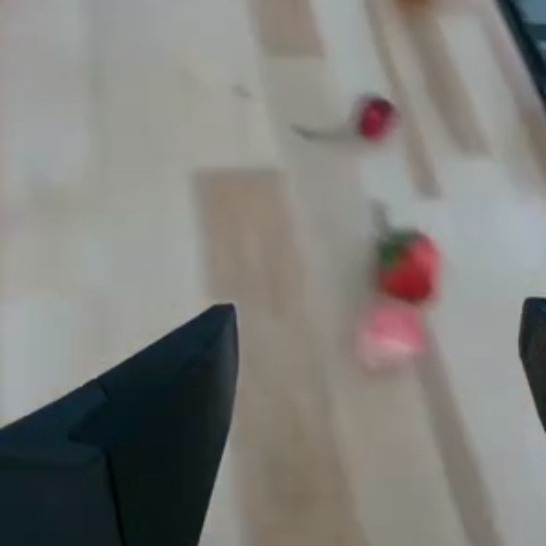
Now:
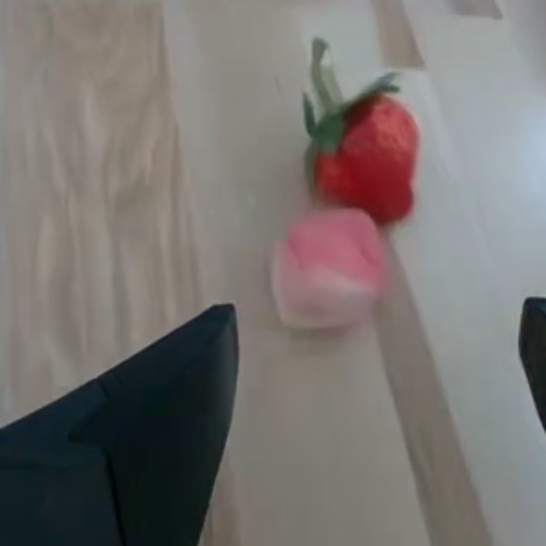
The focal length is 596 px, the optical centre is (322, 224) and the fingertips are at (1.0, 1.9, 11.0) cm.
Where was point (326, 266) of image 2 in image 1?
[385, 333]
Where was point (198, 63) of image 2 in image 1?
[306, 207]
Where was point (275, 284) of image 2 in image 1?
[357, 346]
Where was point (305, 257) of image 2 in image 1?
[372, 328]
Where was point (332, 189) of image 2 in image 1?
[389, 289]
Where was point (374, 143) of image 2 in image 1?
[414, 267]
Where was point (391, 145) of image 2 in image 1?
[422, 266]
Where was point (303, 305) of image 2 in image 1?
[375, 356]
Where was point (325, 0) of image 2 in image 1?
[377, 154]
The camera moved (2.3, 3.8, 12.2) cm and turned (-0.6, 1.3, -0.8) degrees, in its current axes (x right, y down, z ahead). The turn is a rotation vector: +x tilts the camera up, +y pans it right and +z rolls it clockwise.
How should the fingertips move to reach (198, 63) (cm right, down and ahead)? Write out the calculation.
Match in image 1: (306, 207)
Lens distortion: small
Corrected for the turn = (306, 207) rotated by (0.6, -1.3, 0.8) degrees = (293, 200)
Parallax in y = 200 - 63 = 137 px
Pixels from centre = 200 - 224 = -24 px
Depth = (focal length * move down - pixels from centre * move ahead) / parallax = (596 * 3.8 - (-24) * 12.2) / 137 = (2264.8 - (-292.8)) / 137 = 2557.6 / 137 = 18.7 cm
Right of the camera = (x - centre x) * depth / focal length = (198 - 322) * 18.7 / 596 = -3.9 cm
Down from the camera = (y - centre y) * depth / focal length = (63 - 224) * 18.7 / 596 = -5.1 cm
From the fingertips = (right, down, depth) - fingertips = (-3.9, -5.1, 18.7) - (1.0, 1.9, 11.0) = (-4.9, -7.0, 7.7) cm
Between the fingers? no
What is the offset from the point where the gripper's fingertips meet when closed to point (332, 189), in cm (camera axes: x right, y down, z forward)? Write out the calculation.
Match in image 1: (389, 289)
Lens distortion: small
Corrected for the turn = (389, 289) rotated by (0.6, -1.3, 0.8) degrees = (374, 283)
Parallax in y = 283 - 189 = 94 px
Pixels from centre = 283 - 224 = 59 px
Depth = (focal length * move down - pixels from centre * move ahead) / parallax = (596 * 3.8 - 59 * 12.2) / 94 = (2264.8 - 719.8) / 94 = 1545 / 94 = 16.4 cm
Right of the camera = (x - centre x) * depth / focal length = (332 - 322) * 16.4 / 596 = 0.3 cm
Down from the camera = (y - centre y) * depth / focal length = (189 - 224) * 16.4 / 596 = -1.0 cm
From the fingertips = (right, down, depth) - fingertips = (0.3, -1.0, 16.4) - (1.0, 1.9, 11.0) = (-0.7, -2.9, 5.4) cm
Between the fingers? no
